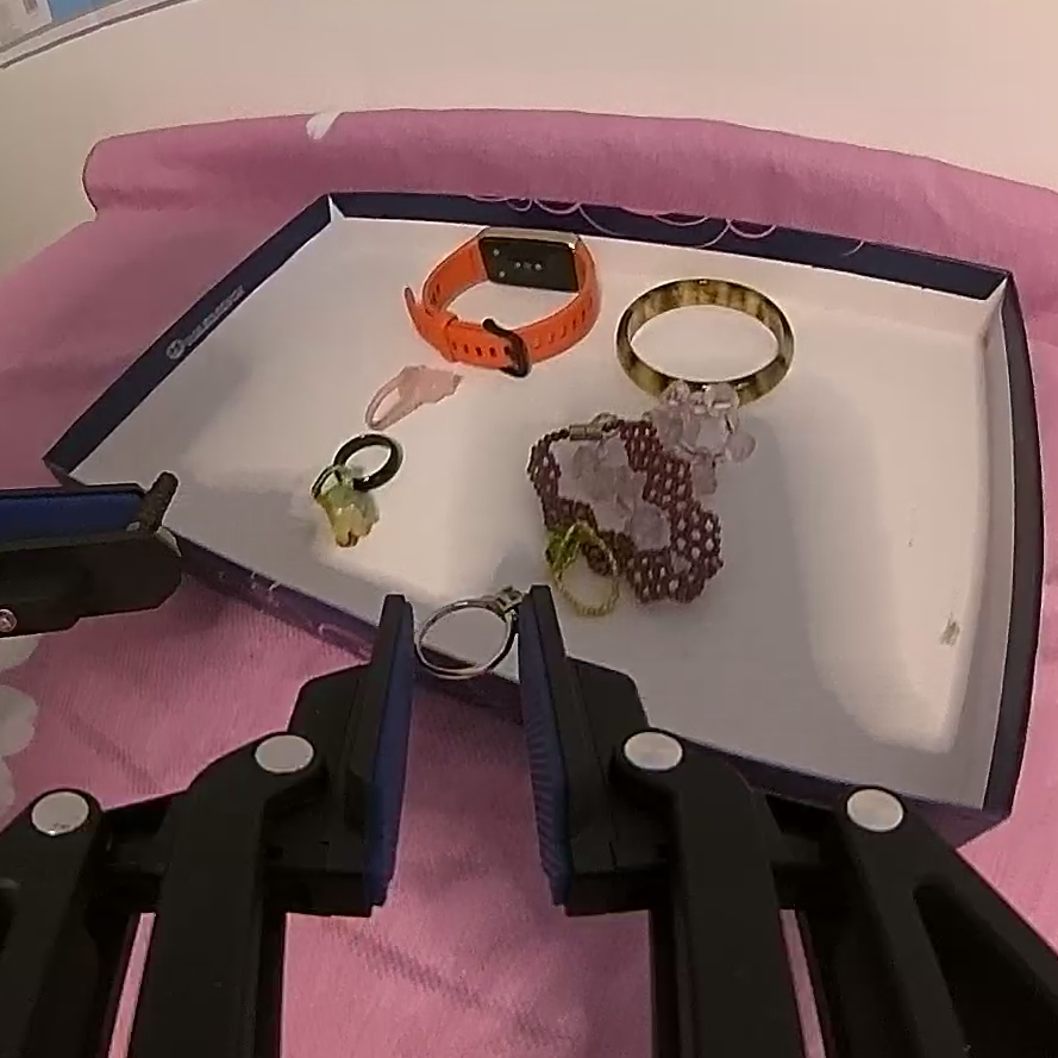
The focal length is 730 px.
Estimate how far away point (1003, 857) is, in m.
0.110
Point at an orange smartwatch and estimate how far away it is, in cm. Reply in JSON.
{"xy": [532, 260], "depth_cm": 27.6}
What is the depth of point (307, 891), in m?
0.066
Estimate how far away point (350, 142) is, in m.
0.389
